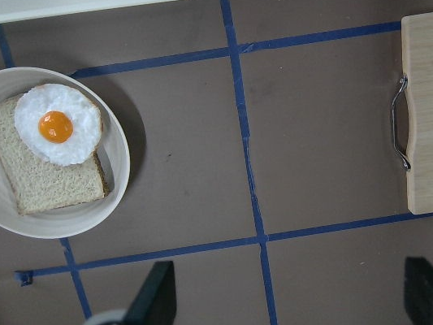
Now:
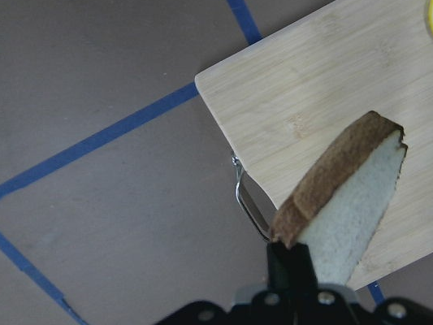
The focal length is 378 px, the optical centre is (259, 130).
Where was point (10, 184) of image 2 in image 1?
[267, 43]
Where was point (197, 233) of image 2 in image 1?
[352, 125]
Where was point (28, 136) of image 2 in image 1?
[293, 17]
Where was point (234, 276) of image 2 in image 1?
[358, 169]
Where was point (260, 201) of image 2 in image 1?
[401, 117]
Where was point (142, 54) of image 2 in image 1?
out of view
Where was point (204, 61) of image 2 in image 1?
[411, 10]
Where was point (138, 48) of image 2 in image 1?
out of view
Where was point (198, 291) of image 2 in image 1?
[331, 171]
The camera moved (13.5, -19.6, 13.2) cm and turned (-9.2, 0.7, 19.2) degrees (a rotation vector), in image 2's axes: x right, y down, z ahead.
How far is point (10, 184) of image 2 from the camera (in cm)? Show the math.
In image 1: (267, 43)
Lens distortion: small
With the camera's turn undone = (267, 43) rotated by (9.2, -0.7, -19.2) degrees = (222, -20)
Shift in x = 222 − 10 = 212 px
Pixels from centre = 222 − 259 = -37 px
Depth = (focal length × move right − pixels from centre × move ahead) / shift = (378 × 13.5 − (-37) × 13.2) / 212 = (5103 − (-488.4)) / 212 = 5591.4 / 212 = 26.4 cm
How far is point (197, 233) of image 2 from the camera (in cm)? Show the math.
In image 1: (352, 125)
Lens distortion: small
With the camera's turn undone = (352, 125) rotated by (9.2, -0.7, -19.2) degrees = (332, 34)
Shift in y = 34 − 233 = -199 px
Pixels from centre = 34 − 130 = -96 px
Depth = (focal length × move down − pixels from centre × move ahead) / shift = (378 × (-19.6) − (-96) × 13.2) / (-199) = (-7408.8 − (-1267.2)) / (-199) = -6141.6 / (-199) = 30.9 cm
